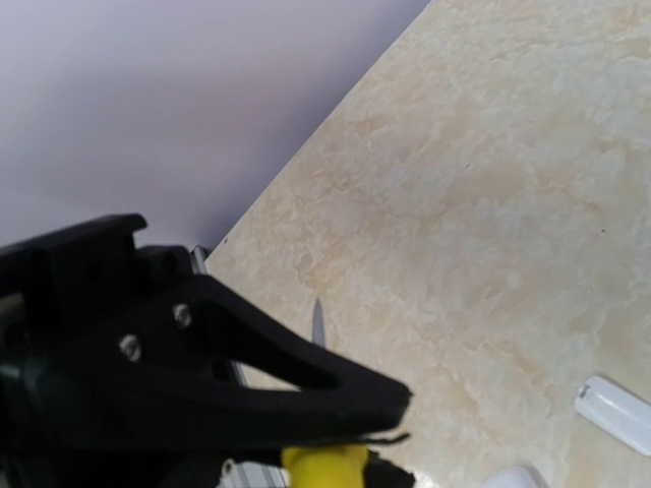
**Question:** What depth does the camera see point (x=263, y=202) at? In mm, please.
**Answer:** The camera's distance to point (x=263, y=202) comes out to 715 millimeters.

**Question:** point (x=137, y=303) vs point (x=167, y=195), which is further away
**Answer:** Comparing point (x=137, y=303) with point (x=167, y=195), the object at greater depth is point (x=167, y=195).

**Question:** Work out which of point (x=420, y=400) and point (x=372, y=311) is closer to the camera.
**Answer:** Looking at point (x=420, y=400) and point (x=372, y=311), the camera sits closer to point (x=420, y=400).

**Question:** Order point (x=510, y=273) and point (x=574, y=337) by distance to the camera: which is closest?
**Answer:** Of the two, point (x=510, y=273) and point (x=574, y=337), the one nearest the camera is point (x=574, y=337).

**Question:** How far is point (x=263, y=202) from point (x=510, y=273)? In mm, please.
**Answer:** The real-world distance between point (x=263, y=202) and point (x=510, y=273) is approximately 398 millimeters.

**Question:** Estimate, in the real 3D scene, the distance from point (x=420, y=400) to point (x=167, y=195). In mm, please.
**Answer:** Going straight from point (x=420, y=400) to point (x=167, y=195) covers 490 millimeters.

